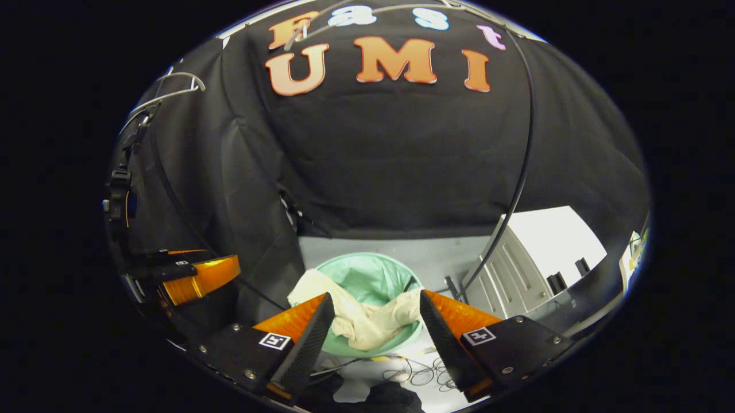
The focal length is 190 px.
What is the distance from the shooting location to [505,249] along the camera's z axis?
0.538 metres

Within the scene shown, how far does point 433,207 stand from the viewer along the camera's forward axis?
112.9cm

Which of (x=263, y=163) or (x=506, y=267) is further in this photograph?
(x=263, y=163)

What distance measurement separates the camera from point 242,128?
70.1 centimetres

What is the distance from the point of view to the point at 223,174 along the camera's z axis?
72.2 cm

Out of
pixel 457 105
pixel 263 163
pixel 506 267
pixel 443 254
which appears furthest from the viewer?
pixel 443 254

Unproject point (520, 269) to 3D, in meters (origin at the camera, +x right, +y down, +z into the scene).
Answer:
(0.515, 0.225, 0.433)

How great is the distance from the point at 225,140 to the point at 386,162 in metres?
0.878

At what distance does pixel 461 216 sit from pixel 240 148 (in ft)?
4.725

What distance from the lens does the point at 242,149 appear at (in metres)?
0.741

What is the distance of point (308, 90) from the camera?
0.669 meters

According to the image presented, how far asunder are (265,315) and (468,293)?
1156 millimetres

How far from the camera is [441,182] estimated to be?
3.305 ft

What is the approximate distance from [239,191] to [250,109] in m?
0.517

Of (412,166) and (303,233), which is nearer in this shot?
(412,166)

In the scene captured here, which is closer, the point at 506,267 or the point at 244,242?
the point at 506,267

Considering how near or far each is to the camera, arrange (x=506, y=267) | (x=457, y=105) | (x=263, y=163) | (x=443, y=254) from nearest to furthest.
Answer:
(x=506, y=267) → (x=457, y=105) → (x=263, y=163) → (x=443, y=254)

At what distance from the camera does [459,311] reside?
9.3cm

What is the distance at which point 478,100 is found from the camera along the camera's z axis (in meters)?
0.677

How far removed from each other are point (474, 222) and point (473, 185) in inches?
14.45

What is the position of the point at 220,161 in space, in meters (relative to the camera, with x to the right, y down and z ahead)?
(-0.765, -0.289, 0.685)

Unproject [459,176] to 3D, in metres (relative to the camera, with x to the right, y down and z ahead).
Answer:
(0.532, -0.227, 0.974)

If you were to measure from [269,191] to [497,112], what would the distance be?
143.0 centimetres
